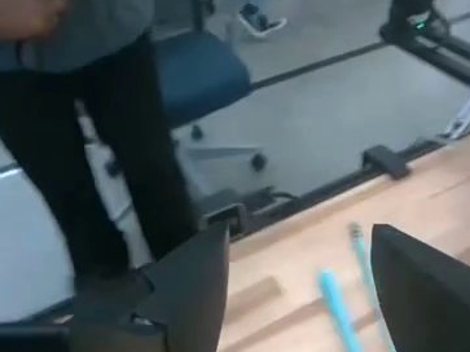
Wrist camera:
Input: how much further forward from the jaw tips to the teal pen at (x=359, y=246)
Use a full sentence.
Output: The fingertips would draw even with the teal pen at (x=359, y=246) after a forward move of 27.1 centimetres.
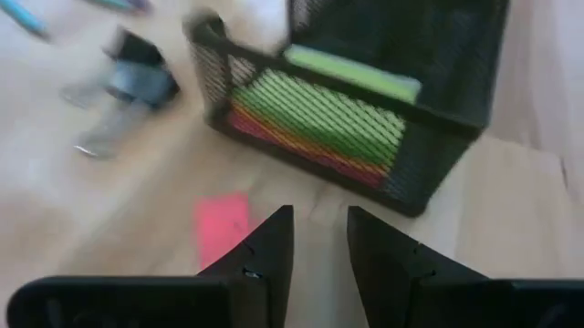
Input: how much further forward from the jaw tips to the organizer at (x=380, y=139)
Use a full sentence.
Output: The fingertips would draw even with the organizer at (x=380, y=139) after a forward move of 0.7 centimetres.
